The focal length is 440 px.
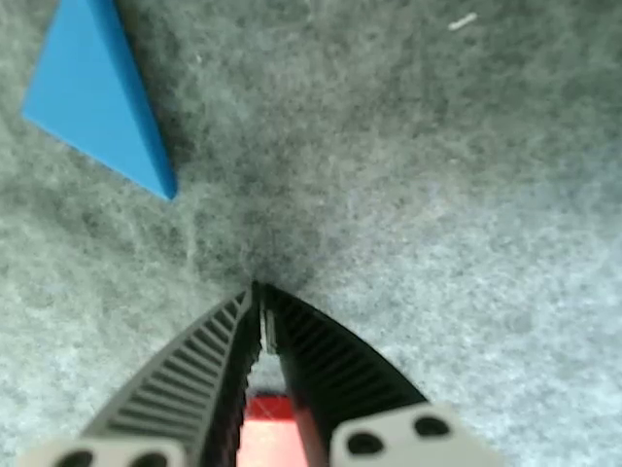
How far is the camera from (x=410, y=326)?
0.384 ft

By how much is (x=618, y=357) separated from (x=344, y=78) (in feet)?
0.332

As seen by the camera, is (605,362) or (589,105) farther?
(605,362)

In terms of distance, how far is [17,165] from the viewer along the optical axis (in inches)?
4.18

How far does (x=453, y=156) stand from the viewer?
0.096 metres

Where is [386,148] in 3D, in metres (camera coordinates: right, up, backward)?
(0.019, 0.018, -0.097)

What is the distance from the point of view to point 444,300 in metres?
0.112

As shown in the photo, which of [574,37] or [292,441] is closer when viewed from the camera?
[574,37]

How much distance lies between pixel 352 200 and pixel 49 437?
142 mm

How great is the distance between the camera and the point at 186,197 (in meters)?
0.107

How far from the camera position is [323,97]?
0.093m

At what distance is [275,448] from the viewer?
13.8 centimetres

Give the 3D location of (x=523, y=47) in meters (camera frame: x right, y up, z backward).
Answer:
(0.043, 0.035, -0.086)

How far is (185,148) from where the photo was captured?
0.100 meters

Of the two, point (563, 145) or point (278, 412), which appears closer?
point (563, 145)

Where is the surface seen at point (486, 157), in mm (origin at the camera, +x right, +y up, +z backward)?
(40, 15, -95)

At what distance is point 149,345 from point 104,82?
78mm

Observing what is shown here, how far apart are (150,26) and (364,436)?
85 millimetres

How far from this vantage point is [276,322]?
0.106m

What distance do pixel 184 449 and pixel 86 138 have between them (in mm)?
62
